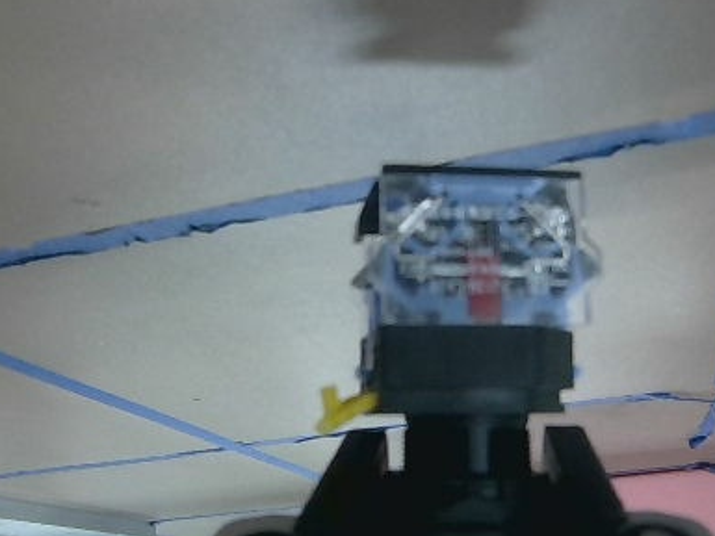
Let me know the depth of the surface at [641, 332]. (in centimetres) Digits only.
30.1
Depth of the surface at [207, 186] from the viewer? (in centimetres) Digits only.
19.0
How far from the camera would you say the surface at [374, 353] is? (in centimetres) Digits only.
13.1
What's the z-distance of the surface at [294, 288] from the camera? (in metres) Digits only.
0.248
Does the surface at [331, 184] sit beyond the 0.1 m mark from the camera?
Yes
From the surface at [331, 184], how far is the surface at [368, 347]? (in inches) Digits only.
2.5
